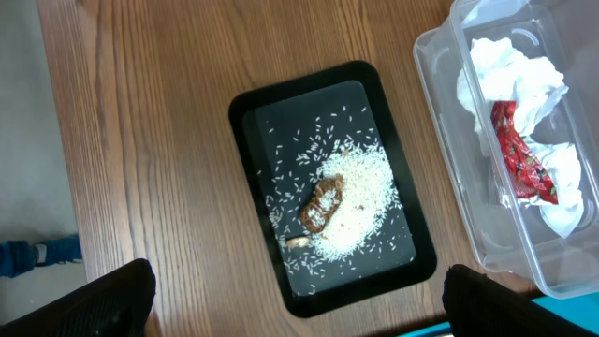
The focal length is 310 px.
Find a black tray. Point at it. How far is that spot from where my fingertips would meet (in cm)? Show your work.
Where the fingertips would meet: at (297, 277), depth ≈ 9.5 cm
Black tray: at (275, 110), depth ≈ 39.6 cm
Ahead = object depth - fingertip depth = 39.6 - 9.5 = 30.1 cm
Right of the fingertips ≈ -3.2 cm
Down from the fingertips ≈ -11.0 cm
Distance = sqrt(ahead^2 + right^2 + down^2) = sqrt(30.1^2 + (-3.2)^2 + (-11.0)^2) = 32.2 cm
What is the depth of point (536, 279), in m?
0.288
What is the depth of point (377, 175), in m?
0.393
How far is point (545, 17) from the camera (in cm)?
39.9
